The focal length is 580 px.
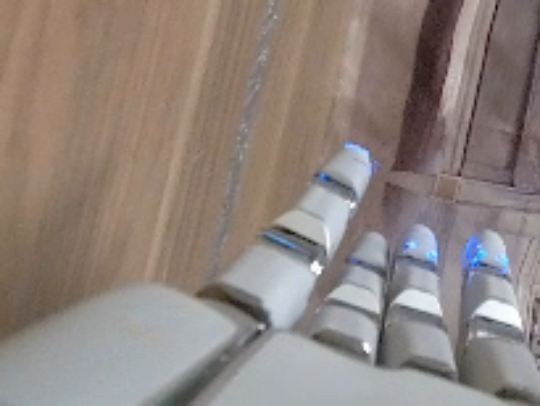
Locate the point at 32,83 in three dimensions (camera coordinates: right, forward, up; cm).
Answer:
(-5.7, 19.0, 2.9)

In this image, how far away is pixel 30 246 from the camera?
8.08 inches

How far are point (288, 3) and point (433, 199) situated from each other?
24.3 cm

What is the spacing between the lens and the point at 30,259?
20.7cm

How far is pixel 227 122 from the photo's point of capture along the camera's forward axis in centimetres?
33.6

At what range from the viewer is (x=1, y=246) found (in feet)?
0.637

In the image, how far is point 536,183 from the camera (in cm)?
53.0

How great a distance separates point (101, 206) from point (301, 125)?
27.9 cm

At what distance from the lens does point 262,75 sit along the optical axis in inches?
14.68

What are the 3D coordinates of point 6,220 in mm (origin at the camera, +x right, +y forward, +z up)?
(-65, 194, -5)

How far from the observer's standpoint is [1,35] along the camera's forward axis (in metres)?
0.176

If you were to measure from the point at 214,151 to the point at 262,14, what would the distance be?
0.079 metres

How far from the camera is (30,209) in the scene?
0.201m

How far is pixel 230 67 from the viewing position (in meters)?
0.325

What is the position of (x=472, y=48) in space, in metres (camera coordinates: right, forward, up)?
(0.191, 0.545, 0.140)
